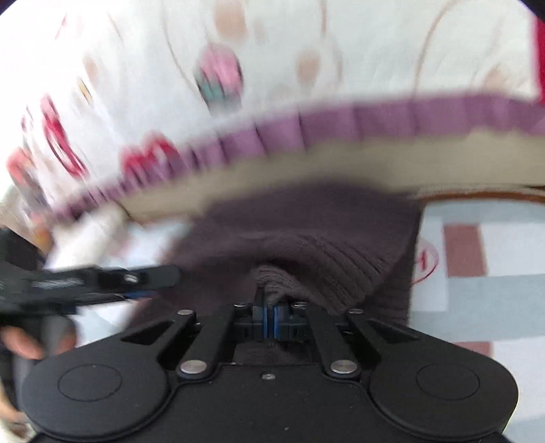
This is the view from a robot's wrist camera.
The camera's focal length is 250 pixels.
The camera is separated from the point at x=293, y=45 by 20.6 cm.
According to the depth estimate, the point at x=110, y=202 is 52.4 cm from the camera.
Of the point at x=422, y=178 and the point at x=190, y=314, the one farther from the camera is the point at x=422, y=178.
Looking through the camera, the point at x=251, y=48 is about 22.0 cm away.
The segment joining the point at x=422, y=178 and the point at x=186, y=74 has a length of 32.0 cm.
